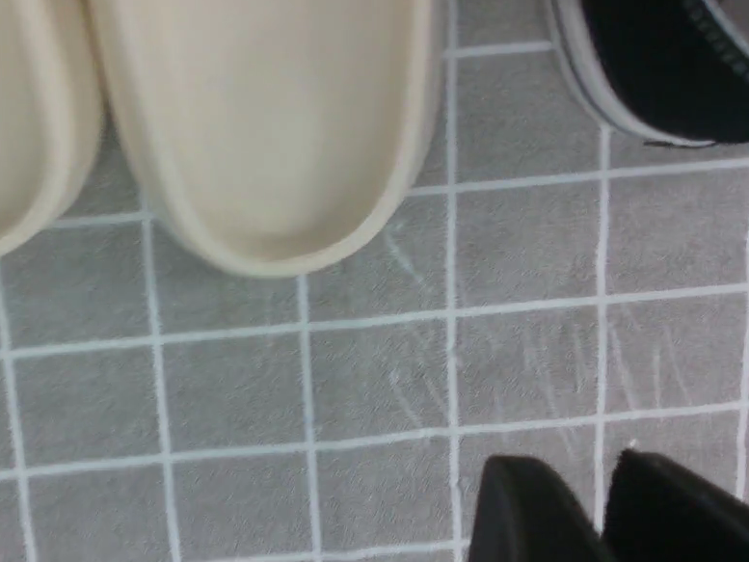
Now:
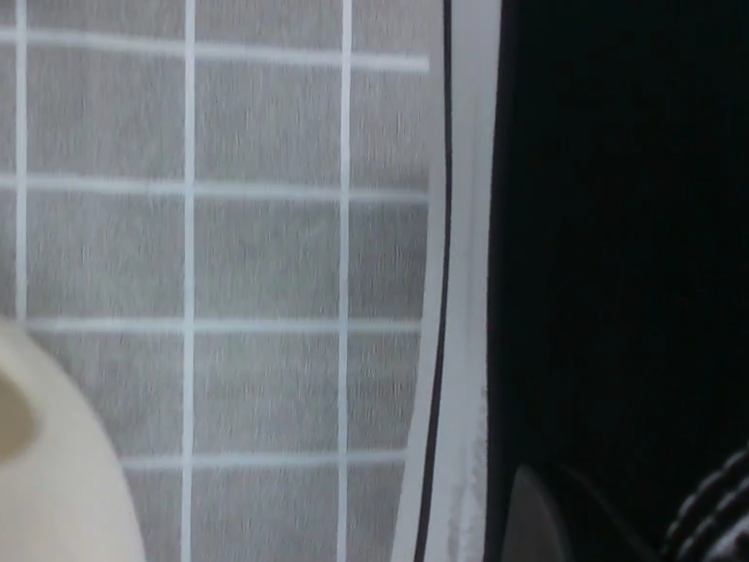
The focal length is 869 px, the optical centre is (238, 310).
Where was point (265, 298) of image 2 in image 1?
out of view
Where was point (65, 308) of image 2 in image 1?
out of view
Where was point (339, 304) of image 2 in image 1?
out of view
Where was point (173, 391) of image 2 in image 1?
out of view
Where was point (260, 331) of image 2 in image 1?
out of view
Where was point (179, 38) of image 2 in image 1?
out of view
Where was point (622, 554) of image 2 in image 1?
on the gripper
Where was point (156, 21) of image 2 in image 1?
out of view
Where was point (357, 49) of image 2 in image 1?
out of view
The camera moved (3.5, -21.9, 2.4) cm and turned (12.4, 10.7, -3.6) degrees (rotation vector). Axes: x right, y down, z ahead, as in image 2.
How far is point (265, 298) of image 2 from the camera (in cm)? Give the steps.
Match in image 1: out of view, so can't triangulate
Depth by eye: about 26.0 cm
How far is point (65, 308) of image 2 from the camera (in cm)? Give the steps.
Match in image 1: out of view, so can't triangulate
Depth by eye: about 24.8 cm
